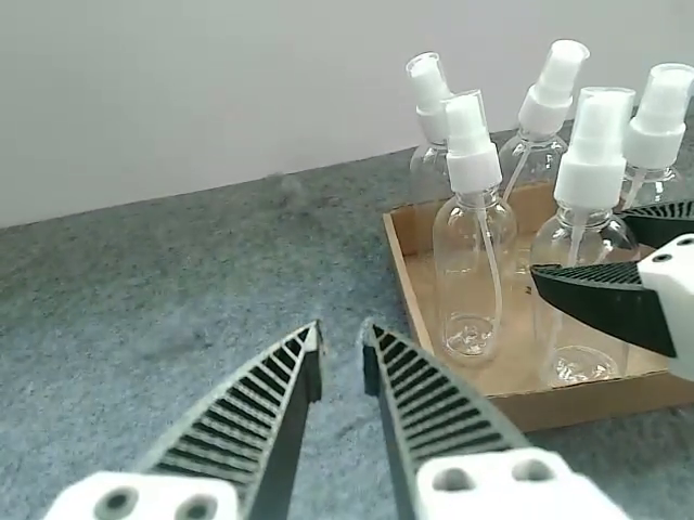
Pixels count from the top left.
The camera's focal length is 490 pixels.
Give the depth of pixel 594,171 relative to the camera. about 7 in
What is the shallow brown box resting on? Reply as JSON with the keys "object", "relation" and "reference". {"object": "shallow brown box", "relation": "on", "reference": "grey speckled surface"}
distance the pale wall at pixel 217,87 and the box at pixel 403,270 about 10 in
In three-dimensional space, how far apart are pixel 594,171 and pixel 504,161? about 4 in
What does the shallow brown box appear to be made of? Cardboard
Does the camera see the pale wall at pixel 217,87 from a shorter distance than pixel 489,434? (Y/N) N
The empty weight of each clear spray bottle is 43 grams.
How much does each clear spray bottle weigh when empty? 43 grams
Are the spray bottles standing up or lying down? Standing upright
